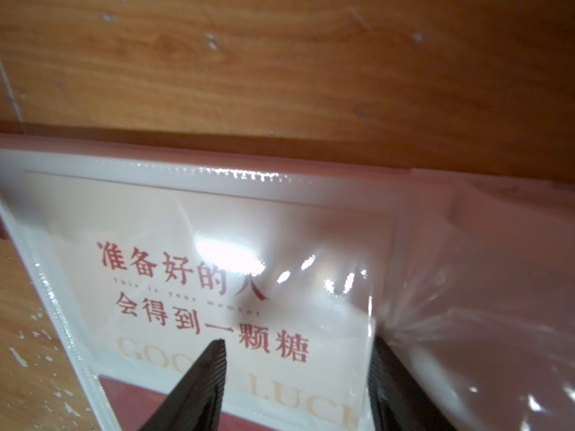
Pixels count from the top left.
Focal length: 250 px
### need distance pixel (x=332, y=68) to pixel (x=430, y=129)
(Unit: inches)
1.3

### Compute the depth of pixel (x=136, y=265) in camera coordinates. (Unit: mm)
118

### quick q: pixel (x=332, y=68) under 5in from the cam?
yes

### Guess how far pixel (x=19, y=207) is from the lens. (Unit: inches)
5.0

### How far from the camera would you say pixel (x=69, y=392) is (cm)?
20.7

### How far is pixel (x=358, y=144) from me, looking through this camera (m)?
0.076

